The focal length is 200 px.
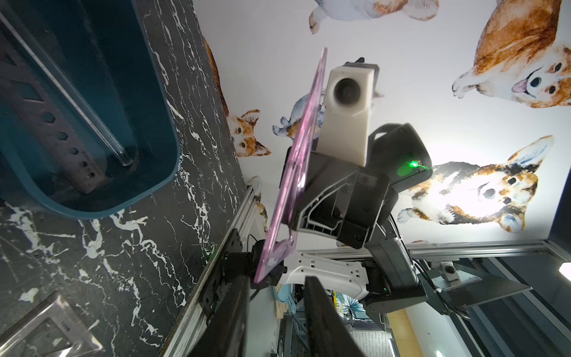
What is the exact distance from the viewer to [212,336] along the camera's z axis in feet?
0.196

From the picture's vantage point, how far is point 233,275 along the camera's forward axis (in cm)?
44.6

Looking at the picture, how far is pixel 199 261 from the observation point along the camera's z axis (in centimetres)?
39.9

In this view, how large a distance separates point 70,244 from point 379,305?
51.7cm

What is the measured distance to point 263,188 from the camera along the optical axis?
742 millimetres

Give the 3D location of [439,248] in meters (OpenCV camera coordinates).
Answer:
(0.549, 0.237, 0.680)

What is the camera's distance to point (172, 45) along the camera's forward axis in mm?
395

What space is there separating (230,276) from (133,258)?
228 millimetres

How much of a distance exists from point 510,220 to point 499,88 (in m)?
0.398

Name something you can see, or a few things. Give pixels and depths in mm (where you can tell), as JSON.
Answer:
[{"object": "purple ruler", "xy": [293, 167]}, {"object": "perforated strip", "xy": [46, 117], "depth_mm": 193}]

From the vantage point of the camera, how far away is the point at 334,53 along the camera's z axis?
0.534 m

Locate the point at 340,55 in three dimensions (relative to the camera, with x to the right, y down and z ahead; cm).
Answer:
(16.6, -29.8, 53.3)

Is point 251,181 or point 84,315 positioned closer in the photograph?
point 84,315

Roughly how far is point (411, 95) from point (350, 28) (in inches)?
9.17

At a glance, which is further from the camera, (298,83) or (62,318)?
(298,83)

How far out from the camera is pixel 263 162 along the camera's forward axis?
2.288ft

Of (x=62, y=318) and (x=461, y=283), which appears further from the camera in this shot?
(x=461, y=283)

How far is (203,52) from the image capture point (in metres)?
0.510
